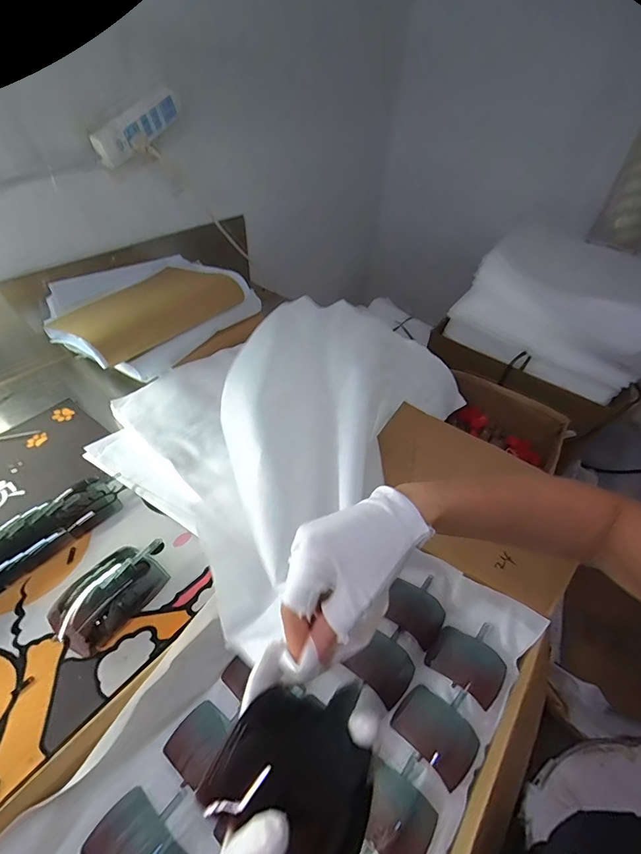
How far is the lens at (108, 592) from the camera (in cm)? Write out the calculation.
Endpoints: (59, 641), (162, 541)
Actual span ≈ 17.3 cm
Apparent span = √((162 − 59)² + (641 − 541)²) = 144 px
Focal length ≈ 410 px
Depth = focal length × actual span / apparent span = 410 × 17.3 / 144 = 49.3 cm
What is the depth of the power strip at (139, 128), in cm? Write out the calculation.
Endpoints: (97, 154), (177, 101)
Actual span ≈ 17.9 cm
Apparent span = √((177 − 97)² + (154 − 101)²) = 96 px
Depth = focal length × actual span / apparent span = 410 × 17.9 / 96 = 76.4 cm
